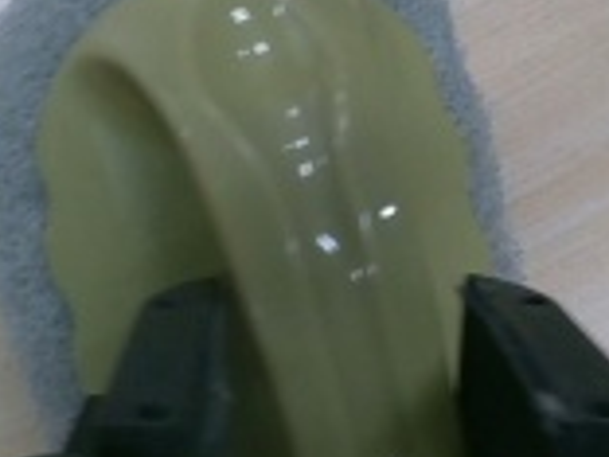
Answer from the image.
As for the spot at column 341, row 341 and the spot at column 587, row 306, the farther away is the spot at column 587, row 306.
The z-distance from the camera to the spot at column 419, row 80 is 3.9 in.
Comparing how far the spot at column 150, row 83 and the spot at column 497, row 1 are from the camera, the nearer is the spot at column 150, row 83.
